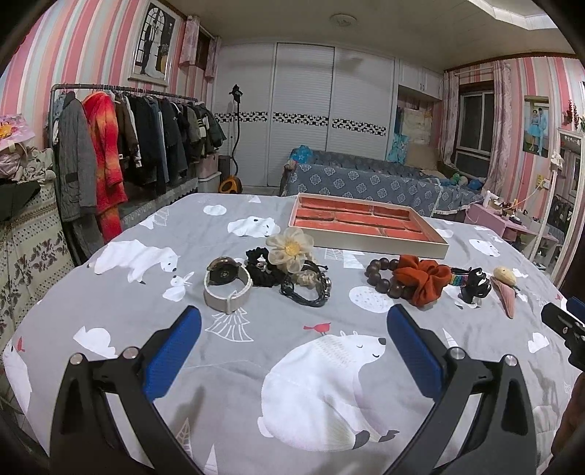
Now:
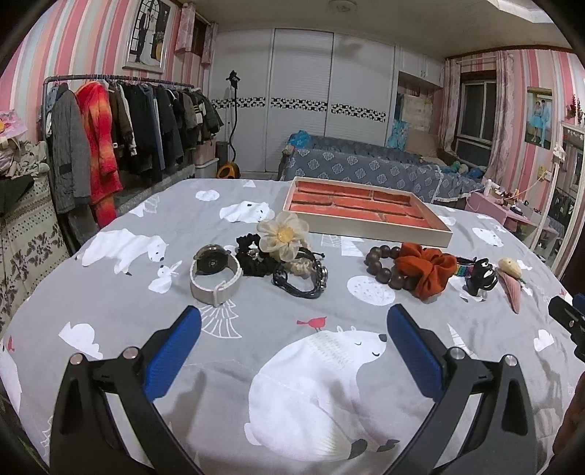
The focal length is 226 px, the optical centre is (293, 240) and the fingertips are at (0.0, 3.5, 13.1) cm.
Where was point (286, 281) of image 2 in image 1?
[293, 291]
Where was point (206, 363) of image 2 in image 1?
[221, 363]
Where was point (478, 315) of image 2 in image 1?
[472, 321]
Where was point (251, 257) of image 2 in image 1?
[259, 269]
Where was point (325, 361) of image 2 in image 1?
[330, 361]
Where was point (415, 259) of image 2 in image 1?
[412, 270]
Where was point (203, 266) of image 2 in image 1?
[215, 277]
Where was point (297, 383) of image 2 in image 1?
[306, 380]
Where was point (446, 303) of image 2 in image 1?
[441, 310]
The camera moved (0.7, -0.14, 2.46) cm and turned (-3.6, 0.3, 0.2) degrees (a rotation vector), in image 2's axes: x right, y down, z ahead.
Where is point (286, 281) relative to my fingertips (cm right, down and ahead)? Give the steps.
In image 1: (293, 291)
Lens distortion: small
With the camera's turn undone = (293, 291) rotated by (3.6, -0.3, -0.2) degrees = (292, 276)
Parallax in x = 292 - 286 = 6 px, too small to triangulate
Depth by eye: about 26.9 cm
Right of the camera = (x - centre x) * depth / focal length = (286 - 293) * 26.9 / 226 = -0.8 cm
Down from the camera = (y - centre y) * depth / focal length = (281 - 240) * 26.9 / 226 = 4.9 cm
Offset = (right, down, depth) - fingertips = (-0.8, 4.9, 26.9) - (0.0, 3.5, 13.1) = (-0.8, 1.4, 13.8) cm
Between the fingers? no
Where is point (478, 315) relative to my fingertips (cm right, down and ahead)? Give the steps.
In image 1: (472, 321)
Lens distortion: too large to triangulate
Depth by eye: about 21.2 cm
Right of the camera: about 24.7 cm
Down from the camera: about 10.1 cm
Offset = (right, down, depth) - fingertips = (24.7, 10.1, 21.2) - (0.0, 3.5, 13.1) = (24.7, 6.6, 8.1) cm
Between the fingers? no
